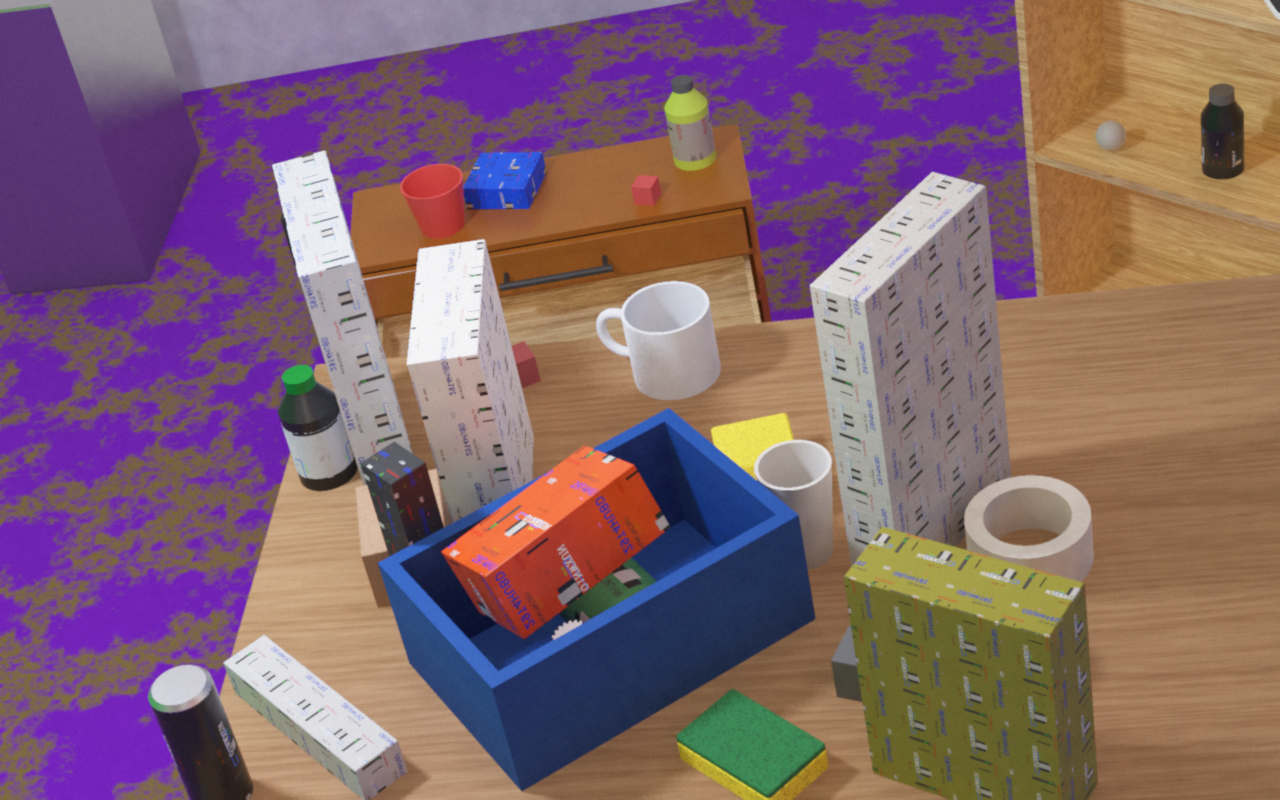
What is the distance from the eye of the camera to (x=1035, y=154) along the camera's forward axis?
116.14 inches

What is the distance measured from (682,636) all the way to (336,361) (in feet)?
1.387

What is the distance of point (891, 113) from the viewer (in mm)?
4124

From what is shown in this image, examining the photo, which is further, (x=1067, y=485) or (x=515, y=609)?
(x=1067, y=485)

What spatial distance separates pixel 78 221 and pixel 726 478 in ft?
7.604

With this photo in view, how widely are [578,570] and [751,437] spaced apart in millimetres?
307

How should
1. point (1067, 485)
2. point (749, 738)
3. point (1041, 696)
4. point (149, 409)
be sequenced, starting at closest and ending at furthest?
point (1041, 696) < point (749, 738) < point (1067, 485) < point (149, 409)

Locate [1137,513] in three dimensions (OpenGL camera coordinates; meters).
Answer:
(0.438, -0.100, -2.037)

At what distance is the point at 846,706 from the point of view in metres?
1.911

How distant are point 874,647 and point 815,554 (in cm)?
29.5

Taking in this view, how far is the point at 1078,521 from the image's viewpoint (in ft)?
6.463

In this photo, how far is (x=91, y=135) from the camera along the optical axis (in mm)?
3909

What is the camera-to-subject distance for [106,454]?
12.150ft

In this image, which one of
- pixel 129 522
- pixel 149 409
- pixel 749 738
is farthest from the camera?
pixel 149 409

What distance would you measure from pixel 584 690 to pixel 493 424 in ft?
0.904

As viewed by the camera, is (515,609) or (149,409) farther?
(149,409)

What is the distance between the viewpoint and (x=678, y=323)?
7.618 feet

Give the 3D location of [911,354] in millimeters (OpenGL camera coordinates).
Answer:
(221, 37, -1881)

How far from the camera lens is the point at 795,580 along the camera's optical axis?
1.961 metres

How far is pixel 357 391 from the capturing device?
2.112 metres

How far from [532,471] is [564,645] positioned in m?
0.398

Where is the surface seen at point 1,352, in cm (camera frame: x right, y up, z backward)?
(-110.2, 8.2, -399.0)
